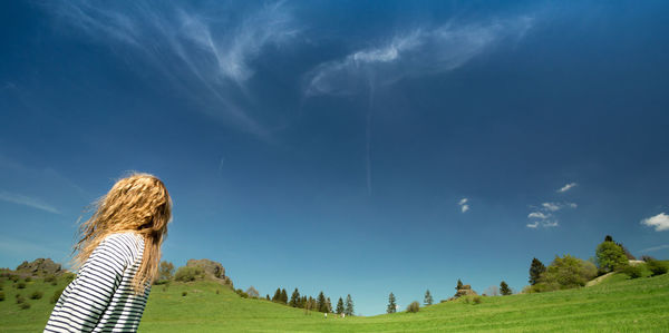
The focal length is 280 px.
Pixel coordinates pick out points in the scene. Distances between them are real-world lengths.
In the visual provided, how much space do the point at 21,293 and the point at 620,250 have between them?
11817 centimetres

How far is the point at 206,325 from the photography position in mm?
32000

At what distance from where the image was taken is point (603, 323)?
12.9 metres

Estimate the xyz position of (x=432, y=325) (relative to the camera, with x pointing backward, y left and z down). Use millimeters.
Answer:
(-26047, -9185, 15010)

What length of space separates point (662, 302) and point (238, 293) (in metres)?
69.2

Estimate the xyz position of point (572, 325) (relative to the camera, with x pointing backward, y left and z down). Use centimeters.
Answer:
(-1364, -1174, 786)

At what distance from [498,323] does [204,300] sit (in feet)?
161

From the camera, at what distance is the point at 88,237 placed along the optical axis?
253cm

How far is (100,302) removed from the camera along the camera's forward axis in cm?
190

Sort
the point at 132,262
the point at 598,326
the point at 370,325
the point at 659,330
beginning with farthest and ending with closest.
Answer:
the point at 370,325 > the point at 598,326 > the point at 659,330 > the point at 132,262

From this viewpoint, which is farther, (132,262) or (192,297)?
(192,297)

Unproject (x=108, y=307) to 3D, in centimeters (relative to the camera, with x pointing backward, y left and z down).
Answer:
(-201, 164, 103)

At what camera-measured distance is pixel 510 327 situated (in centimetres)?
1681

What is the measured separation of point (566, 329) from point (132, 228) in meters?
17.9

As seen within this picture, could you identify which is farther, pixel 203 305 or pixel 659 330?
pixel 203 305

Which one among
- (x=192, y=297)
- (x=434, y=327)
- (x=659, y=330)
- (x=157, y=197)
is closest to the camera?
(x=157, y=197)

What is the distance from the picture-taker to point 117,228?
2.28m

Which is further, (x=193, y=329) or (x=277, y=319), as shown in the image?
(x=277, y=319)

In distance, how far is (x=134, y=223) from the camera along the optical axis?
2.32 meters

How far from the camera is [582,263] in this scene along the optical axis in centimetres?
6988

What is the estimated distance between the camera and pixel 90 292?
189 cm

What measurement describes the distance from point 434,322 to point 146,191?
3176cm

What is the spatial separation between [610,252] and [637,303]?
6804 cm
